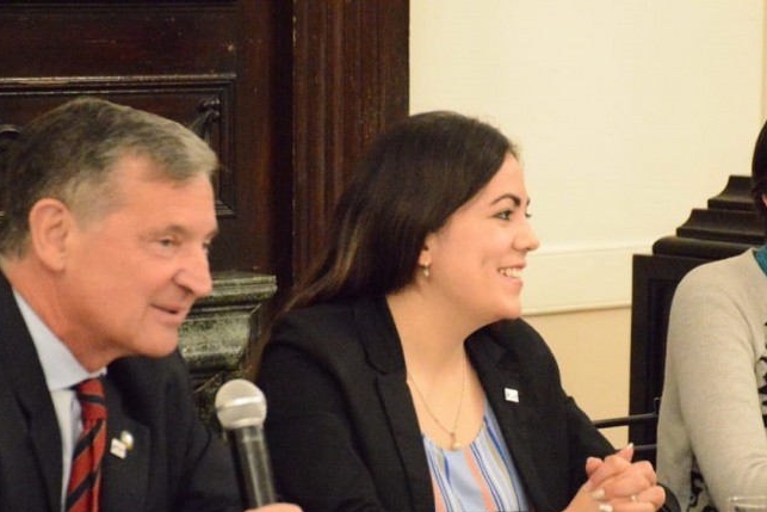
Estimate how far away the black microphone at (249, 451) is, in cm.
330.7
